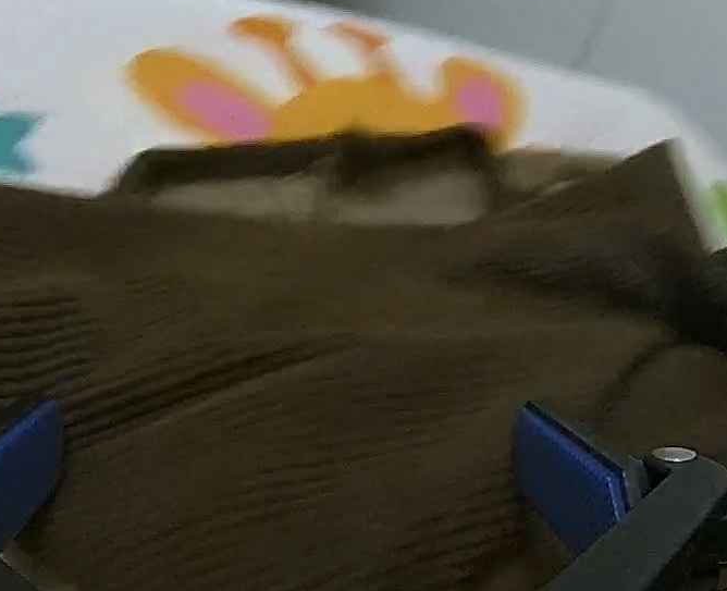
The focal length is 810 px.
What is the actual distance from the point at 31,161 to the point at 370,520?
167 millimetres

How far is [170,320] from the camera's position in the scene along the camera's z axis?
16.5cm

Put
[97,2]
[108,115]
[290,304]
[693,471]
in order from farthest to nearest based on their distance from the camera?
1. [97,2]
2. [108,115]
3. [290,304]
4. [693,471]

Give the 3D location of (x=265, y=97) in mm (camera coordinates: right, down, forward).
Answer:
(-37, -75, 301)

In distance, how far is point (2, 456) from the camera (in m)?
0.104

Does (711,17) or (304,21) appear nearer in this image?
(304,21)

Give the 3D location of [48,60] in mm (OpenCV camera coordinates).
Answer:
(-117, -87, 277)

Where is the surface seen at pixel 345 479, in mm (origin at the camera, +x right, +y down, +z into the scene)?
(-3, 34, 149)

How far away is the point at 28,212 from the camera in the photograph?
6.57 inches

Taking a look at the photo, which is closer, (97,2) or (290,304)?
(290,304)

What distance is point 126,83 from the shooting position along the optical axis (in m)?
0.282

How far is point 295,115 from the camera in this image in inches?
11.82

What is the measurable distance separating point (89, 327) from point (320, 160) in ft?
0.423

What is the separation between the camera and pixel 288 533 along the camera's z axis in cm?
13.8

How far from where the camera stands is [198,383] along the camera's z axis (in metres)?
0.154

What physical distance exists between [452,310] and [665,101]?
72.2cm

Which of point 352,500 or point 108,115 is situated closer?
point 352,500

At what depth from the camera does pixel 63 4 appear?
11.92 inches

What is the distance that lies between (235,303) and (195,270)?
0.013m

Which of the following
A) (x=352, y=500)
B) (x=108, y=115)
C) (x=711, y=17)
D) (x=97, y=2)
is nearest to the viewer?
(x=352, y=500)

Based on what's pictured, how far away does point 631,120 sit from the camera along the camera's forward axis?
0.414m

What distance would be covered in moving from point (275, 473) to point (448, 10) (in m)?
1.066
